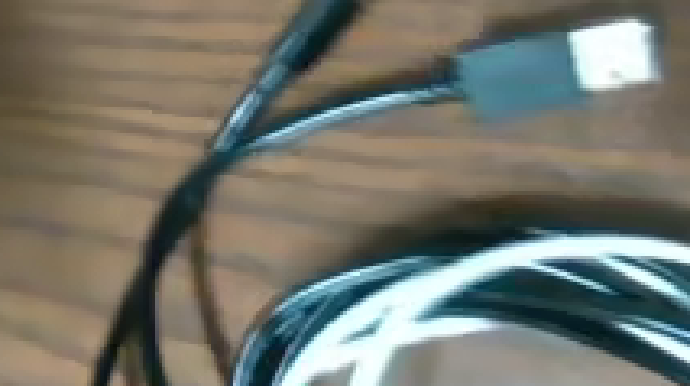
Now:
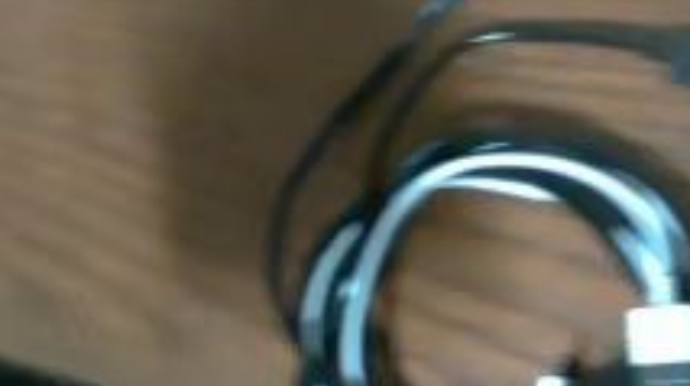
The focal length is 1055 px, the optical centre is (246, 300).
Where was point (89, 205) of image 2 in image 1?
out of view
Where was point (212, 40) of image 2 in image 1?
out of view
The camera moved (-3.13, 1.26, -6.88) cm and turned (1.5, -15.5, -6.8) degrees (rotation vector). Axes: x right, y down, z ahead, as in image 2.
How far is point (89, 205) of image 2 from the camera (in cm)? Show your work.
Match in image 1: out of view, so can't triangulate
Estimated depth ≈ 42.6 cm
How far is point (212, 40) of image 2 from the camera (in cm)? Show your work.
Match in image 1: out of view, so can't triangulate
Estimated depth ≈ 38.8 cm
